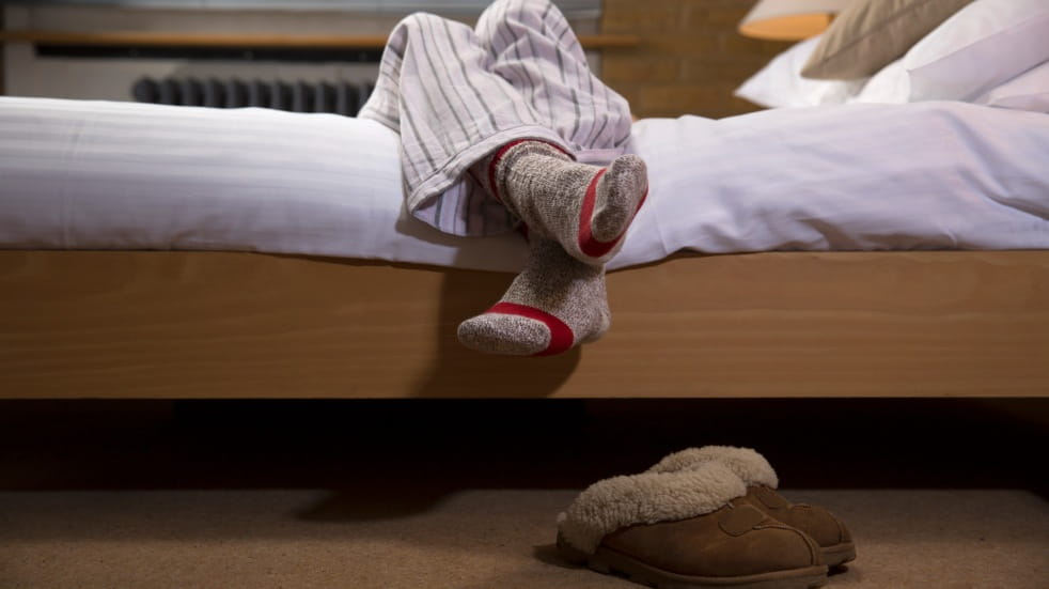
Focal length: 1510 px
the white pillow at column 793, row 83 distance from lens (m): 2.55
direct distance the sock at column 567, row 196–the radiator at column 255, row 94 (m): 2.10
